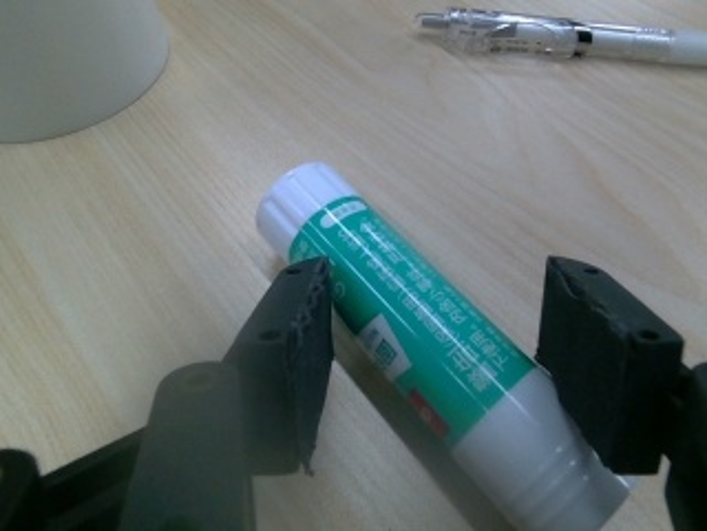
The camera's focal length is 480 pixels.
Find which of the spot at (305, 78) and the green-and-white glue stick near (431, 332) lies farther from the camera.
The spot at (305, 78).

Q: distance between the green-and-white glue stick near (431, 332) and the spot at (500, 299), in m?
0.047 metres.

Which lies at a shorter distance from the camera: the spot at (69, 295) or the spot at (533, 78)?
The spot at (69, 295).

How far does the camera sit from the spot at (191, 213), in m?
0.144 metres.

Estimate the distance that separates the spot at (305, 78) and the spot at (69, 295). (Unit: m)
0.103 metres.

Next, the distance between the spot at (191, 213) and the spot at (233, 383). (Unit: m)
0.091 metres.

